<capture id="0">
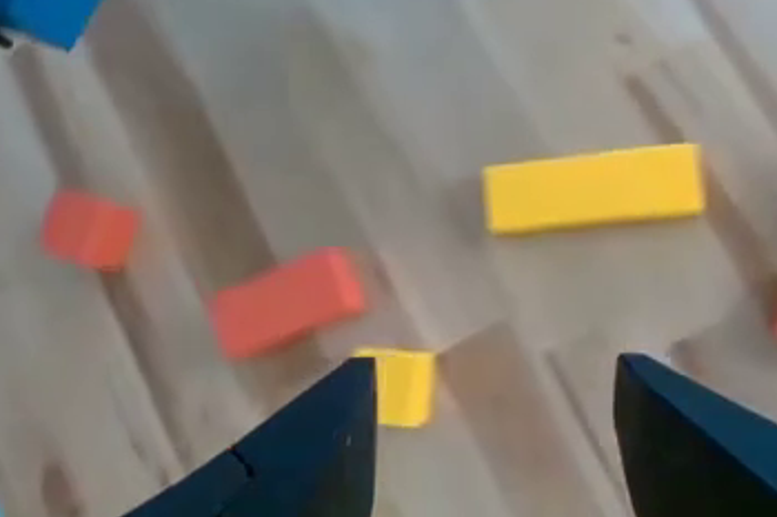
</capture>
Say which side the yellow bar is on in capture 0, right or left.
right
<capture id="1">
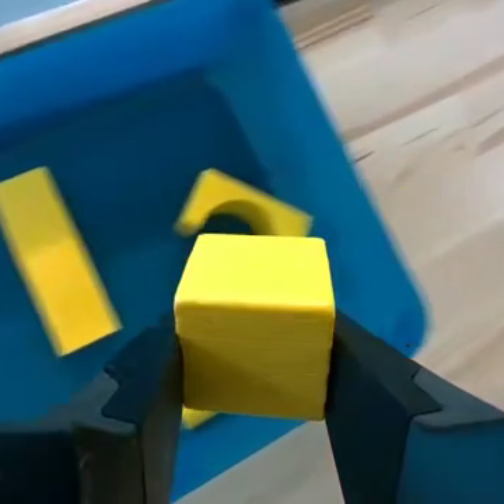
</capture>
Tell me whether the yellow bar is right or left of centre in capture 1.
left
